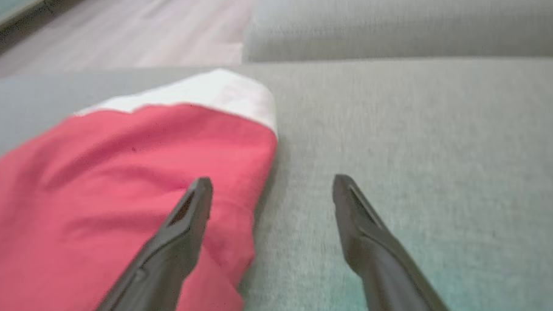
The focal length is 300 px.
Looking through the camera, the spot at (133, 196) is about 13.9 centimeters away.
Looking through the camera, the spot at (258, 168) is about 14.9 centimeters away.
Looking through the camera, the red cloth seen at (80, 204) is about 13.7 centimeters away.
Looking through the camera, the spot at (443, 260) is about 12.3 centimeters away.
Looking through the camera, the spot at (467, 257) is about 12.3 centimeters away.
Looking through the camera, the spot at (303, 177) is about 16.6 centimeters away.
